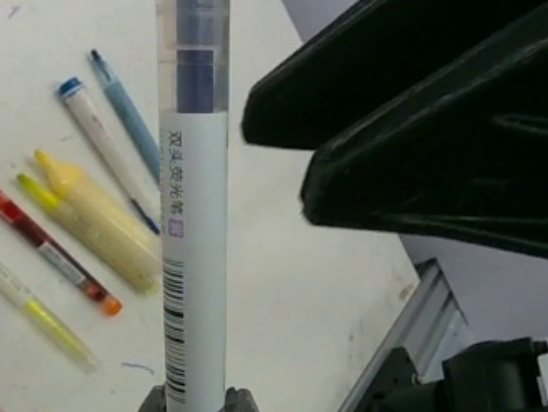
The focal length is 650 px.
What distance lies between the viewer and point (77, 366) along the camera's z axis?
333 millimetres

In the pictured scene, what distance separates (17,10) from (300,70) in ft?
1.040

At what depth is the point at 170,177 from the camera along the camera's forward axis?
93mm

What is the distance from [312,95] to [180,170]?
0.063 meters

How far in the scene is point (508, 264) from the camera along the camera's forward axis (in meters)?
0.769

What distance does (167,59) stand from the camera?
0.089m

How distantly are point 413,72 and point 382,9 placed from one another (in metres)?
0.017

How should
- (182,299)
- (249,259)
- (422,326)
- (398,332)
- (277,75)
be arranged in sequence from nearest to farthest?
(182,299) → (277,75) → (249,259) → (398,332) → (422,326)

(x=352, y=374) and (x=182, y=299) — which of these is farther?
(x=352, y=374)

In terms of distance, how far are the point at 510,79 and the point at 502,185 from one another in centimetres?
2.1

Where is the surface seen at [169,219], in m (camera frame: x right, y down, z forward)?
(-0.015, 0.002, 0.095)

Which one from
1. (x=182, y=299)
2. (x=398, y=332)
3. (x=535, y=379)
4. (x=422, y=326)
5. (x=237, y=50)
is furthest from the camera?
(x=422, y=326)

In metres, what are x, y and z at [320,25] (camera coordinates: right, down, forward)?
(0.052, -0.201, 0.768)

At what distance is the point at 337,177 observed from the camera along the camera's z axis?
11.7 cm

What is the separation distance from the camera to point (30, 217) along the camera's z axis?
348 millimetres

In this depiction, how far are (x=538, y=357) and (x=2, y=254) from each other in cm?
35.8

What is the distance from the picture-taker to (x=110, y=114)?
0.436 m

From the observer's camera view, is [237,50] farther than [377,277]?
No

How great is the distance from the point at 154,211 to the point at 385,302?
314 mm

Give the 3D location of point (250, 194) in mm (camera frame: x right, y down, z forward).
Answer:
(-19, -9, 534)

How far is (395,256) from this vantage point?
722mm

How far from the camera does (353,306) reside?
60.4 cm

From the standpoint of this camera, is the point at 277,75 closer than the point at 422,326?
Yes
